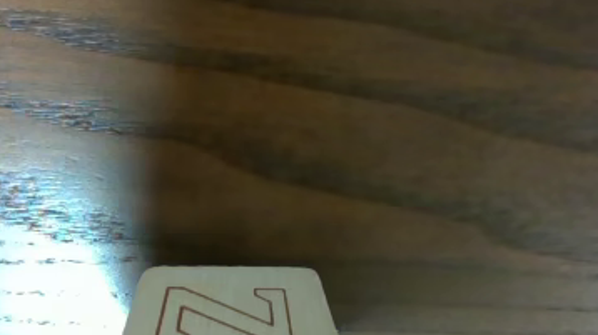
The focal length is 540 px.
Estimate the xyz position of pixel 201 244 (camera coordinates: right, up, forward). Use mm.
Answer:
(-18, -14, 100)

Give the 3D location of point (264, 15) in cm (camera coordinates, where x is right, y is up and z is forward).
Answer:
(-0.6, 2.5, 9.1)

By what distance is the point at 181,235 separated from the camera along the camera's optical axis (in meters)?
0.10

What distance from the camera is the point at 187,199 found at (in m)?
0.10

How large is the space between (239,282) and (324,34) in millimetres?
44

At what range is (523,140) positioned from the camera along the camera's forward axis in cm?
10.3

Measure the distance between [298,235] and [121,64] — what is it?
4.4 cm

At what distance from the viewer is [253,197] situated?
0.324ft

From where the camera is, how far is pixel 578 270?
0.363ft

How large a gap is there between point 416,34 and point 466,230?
38 mm

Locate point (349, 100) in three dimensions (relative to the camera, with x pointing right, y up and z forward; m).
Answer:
(0.008, 0.012, 0.097)

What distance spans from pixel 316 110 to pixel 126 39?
1.37 inches

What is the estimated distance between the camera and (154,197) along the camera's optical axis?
3.79 inches

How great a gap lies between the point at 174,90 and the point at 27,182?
0.105ft

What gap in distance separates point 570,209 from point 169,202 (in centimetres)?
7.4

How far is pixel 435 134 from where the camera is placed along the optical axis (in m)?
0.10

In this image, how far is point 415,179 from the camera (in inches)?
4.01

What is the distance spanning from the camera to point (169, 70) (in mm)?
91
